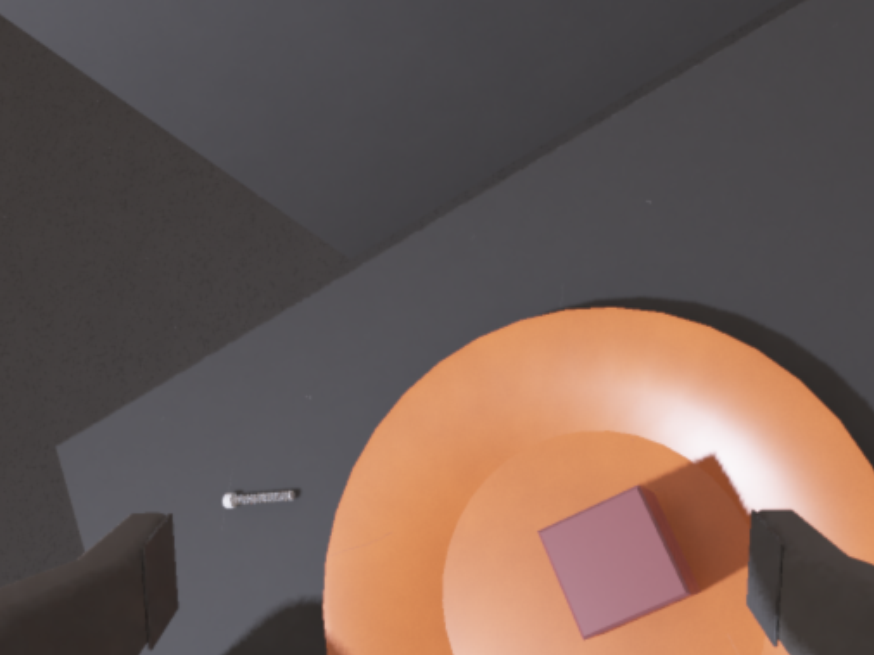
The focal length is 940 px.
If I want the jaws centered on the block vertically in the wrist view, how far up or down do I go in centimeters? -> 6.0 cm down
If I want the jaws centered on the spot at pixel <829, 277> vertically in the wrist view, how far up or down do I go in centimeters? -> 2.5 cm up
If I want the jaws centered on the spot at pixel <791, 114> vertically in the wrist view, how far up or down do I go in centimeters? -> 8.4 cm up
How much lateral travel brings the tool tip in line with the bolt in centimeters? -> 8.5 cm left
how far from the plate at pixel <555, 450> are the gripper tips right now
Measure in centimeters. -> About 20.0 cm
